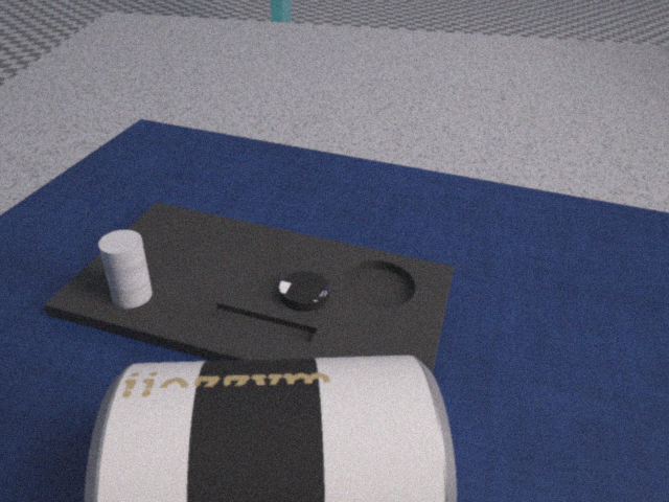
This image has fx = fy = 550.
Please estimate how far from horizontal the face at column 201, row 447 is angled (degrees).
25
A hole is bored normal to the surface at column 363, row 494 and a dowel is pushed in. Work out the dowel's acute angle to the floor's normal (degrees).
45
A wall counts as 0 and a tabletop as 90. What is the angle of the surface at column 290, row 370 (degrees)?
68
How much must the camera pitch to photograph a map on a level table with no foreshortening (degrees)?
53
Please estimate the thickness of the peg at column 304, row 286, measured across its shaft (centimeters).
3
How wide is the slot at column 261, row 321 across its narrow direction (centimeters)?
1
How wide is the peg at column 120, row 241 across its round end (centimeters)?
2
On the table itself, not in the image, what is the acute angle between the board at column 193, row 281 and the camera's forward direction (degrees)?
75
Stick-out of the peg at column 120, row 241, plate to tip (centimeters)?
4
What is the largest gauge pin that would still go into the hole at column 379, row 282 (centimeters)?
4
